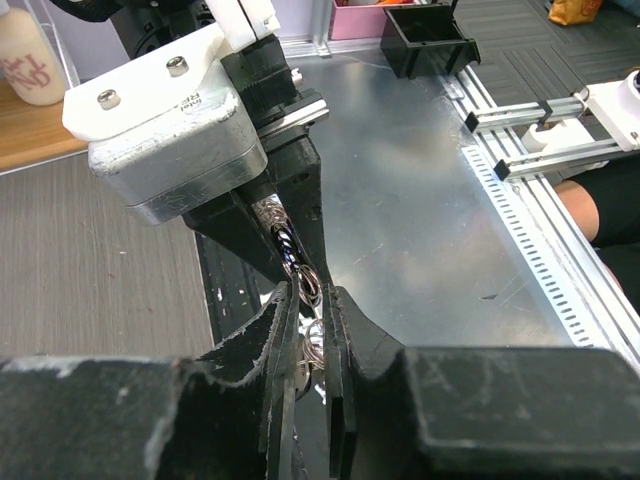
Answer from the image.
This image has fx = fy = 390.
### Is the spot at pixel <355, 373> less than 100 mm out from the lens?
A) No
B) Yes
B)

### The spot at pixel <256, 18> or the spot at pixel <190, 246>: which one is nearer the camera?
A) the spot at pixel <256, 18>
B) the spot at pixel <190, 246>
A)

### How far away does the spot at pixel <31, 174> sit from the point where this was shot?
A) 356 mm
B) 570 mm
B)

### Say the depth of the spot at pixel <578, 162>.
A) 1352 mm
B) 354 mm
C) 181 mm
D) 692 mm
D)

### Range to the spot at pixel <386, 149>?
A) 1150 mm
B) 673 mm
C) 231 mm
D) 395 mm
B)

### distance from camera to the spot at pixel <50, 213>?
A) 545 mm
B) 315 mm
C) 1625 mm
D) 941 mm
A)

